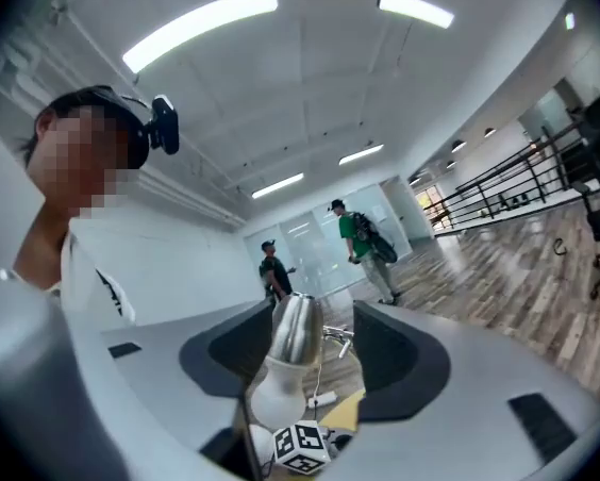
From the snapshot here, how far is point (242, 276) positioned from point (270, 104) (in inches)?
155.07

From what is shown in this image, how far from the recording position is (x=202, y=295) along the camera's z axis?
2556 millimetres

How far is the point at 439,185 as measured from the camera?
4.56 m

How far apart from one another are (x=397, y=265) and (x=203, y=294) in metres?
4.32

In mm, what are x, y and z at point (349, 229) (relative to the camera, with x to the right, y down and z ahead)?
(697, -152, 2202)

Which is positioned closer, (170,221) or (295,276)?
(170,221)

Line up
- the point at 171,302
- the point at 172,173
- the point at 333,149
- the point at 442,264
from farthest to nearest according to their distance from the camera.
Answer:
the point at 333,149, the point at 172,173, the point at 442,264, the point at 171,302

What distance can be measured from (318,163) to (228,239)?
3.47 m

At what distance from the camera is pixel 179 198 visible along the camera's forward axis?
2.21 meters

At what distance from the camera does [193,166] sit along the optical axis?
2927 millimetres

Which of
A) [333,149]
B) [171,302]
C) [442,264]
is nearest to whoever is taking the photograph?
[171,302]

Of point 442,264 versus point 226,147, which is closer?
point 442,264

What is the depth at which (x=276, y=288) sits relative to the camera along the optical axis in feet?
8.64

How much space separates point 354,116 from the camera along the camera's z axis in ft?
10.33

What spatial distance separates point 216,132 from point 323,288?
4.46 meters

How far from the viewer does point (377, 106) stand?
9.521 ft

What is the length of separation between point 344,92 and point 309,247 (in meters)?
3.88

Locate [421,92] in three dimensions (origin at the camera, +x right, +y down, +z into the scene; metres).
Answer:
(2.696, -3.241, 2.118)

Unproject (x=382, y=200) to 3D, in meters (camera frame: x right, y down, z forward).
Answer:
(2.460, -1.162, 4.356)

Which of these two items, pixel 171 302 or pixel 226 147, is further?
pixel 226 147

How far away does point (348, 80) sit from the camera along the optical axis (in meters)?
2.11

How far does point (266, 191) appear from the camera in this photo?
3.57 m

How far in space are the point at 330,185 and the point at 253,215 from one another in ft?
8.24
